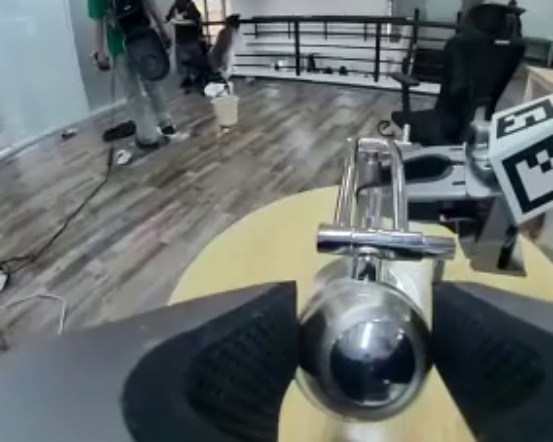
Q1. What distance separates point 460,269 from the camera? Report lengths in metres.
A1. 0.43 metres

Q2. Say the depth of point 207,90. Report lengths in metres.
A2. 4.06 metres

Q3. In this photo, does point 520,172 lie less than 0.36 metres from the point the shot was taken from? Yes or no?
A3. yes

Q4. Quick one: depth of point 431,125? Report lengths in metres.
A4. 1.31 metres

Q5. Point 197,172 is how far from the camera? Report lengths in metres.
A5. 2.26 metres

Q6. Where along the depth axis is point 182,111, counting from the camera? Report lengths in metres.
A6. 3.45 metres

Q7. Judge whether point 294,10 lies more than 9.4 metres away from the camera. Yes or no?
A7. no

